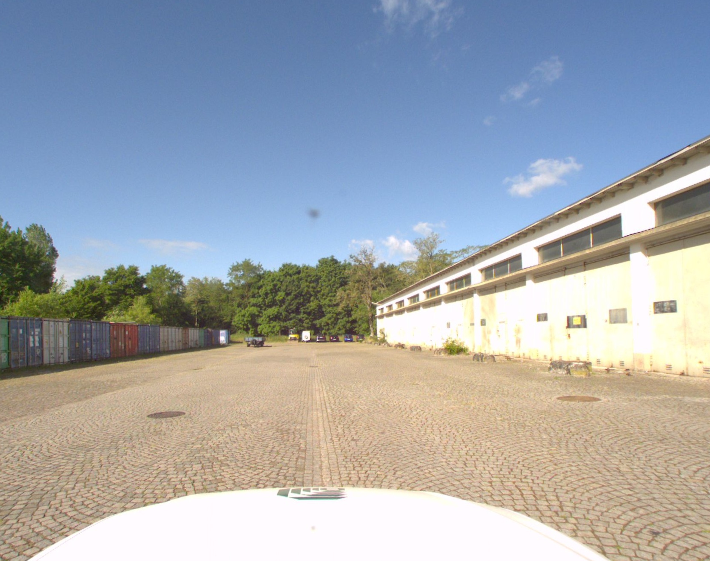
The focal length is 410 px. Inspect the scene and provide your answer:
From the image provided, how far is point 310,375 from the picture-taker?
15.9 meters

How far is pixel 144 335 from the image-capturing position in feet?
109

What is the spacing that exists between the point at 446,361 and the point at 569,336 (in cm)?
498

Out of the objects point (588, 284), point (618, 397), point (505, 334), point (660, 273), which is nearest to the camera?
point (618, 397)

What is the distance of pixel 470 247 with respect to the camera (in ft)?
254

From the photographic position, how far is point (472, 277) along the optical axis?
84.2ft

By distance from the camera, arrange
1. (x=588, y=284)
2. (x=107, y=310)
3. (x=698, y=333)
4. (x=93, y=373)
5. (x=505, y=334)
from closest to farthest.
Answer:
1. (x=698, y=333)
2. (x=588, y=284)
3. (x=93, y=373)
4. (x=505, y=334)
5. (x=107, y=310)

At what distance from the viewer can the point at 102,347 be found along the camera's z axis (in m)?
25.8

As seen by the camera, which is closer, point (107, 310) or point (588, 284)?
point (588, 284)

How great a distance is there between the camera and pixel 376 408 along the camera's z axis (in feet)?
26.8

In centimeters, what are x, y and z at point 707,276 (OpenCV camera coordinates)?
(851, 0, 1138)

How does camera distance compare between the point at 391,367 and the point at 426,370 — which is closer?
the point at 426,370

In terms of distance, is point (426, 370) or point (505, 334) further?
point (505, 334)

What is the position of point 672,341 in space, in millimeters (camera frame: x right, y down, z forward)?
(8464, 1721, 12251)

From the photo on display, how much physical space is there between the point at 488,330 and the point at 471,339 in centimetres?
246

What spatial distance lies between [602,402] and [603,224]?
8910 mm

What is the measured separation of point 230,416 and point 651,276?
40.5 ft

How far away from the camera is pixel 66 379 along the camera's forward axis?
582 inches

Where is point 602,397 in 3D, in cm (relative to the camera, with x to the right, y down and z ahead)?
(476, 230, 855)

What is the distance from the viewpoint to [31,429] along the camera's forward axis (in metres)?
6.50

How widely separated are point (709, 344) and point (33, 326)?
2605 cm

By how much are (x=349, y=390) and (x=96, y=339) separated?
2201 centimetres

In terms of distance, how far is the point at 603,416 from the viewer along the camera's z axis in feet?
22.4
